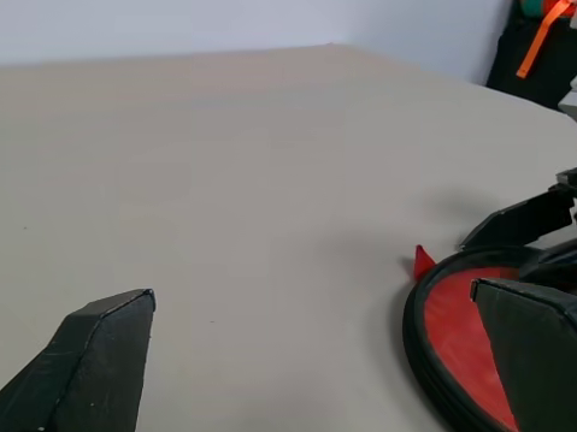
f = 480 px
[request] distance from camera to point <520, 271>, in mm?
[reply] 279 mm
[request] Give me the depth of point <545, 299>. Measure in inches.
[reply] 3.2 in
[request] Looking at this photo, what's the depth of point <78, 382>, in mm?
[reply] 64 mm
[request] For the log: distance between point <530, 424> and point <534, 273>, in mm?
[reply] 206 mm
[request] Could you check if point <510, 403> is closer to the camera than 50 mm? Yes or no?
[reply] no
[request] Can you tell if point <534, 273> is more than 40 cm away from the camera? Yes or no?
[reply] no
